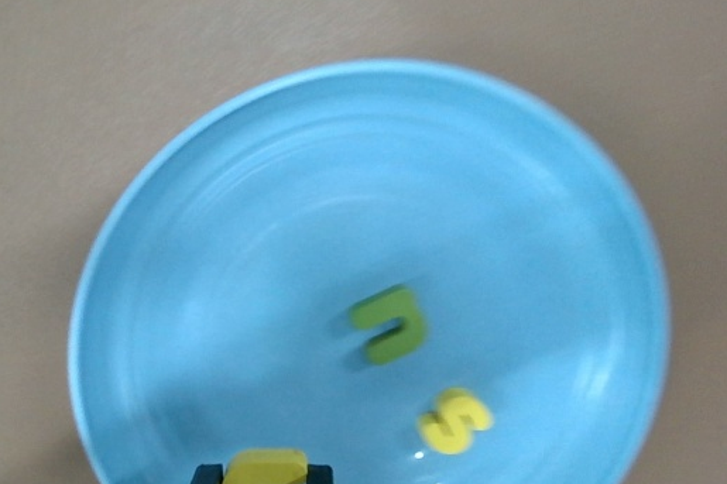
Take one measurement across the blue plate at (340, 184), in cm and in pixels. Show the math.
True size ≈ 19.0 cm
Opposite edges: (87, 266), (667, 347)
Size in pixels = √((667 − 87)² + (347 − 266)²) = 586 px
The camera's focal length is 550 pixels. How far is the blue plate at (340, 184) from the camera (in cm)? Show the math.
Distance = focal length × true size ÷ size in pixels = 550 × 19.0 ÷ 586 = 17.8 cm
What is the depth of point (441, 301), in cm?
19.6
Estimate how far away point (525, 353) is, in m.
0.20
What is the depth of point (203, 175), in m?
0.17
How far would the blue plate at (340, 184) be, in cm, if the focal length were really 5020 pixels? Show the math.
Distance = focal length × true size ÷ size in pixels = 5020 × 19.0 ÷ 586 = 162.8 cm
